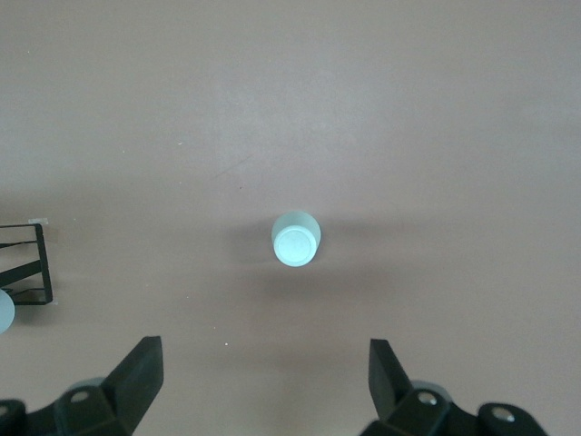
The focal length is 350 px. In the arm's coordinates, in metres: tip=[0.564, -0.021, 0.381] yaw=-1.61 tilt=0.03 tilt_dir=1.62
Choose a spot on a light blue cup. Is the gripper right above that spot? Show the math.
Light blue cup: at (295, 229)
Where the gripper would land: (289, 239)
Error right in the image ~ 0.008 m
Error up in the image ~ 0.012 m
Image right, in the arm's axes = (cos(yaw), sin(yaw)) = (cos(-1.61), sin(-1.61)) = (-0.039, -0.999)
Image up, in the arm's axes = (-sin(yaw), cos(yaw)) = (0.999, -0.039)
Move = error right * image right + error up * image up = 0.008 * (-0.039, -0.999) + 0.012 * (0.999, -0.039) = (0.012, -0.008) m
New position = tip + move = (0.564, -0.021) + (0.012, -0.008) = (0.576, -0.029) m
Length of the move = sqrt(0.012**2 + (-0.008)**2) = 0.014 m
Lined up (within 0.02 m)? 0.014 < 0.02, so yes
